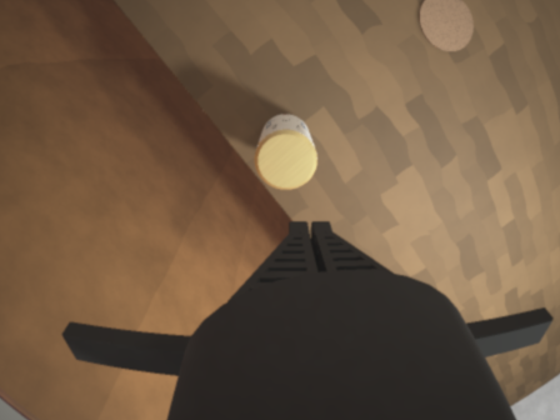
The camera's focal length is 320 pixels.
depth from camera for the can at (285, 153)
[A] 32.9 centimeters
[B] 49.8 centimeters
[A]
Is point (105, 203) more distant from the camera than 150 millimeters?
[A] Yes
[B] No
[A]
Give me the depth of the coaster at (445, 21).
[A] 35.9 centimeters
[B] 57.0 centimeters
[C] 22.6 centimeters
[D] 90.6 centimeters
[A]
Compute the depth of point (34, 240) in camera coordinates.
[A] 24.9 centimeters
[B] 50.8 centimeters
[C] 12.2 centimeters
[A]
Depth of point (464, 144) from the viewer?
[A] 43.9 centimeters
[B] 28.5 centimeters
[A]
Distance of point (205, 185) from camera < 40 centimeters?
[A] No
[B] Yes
[A]
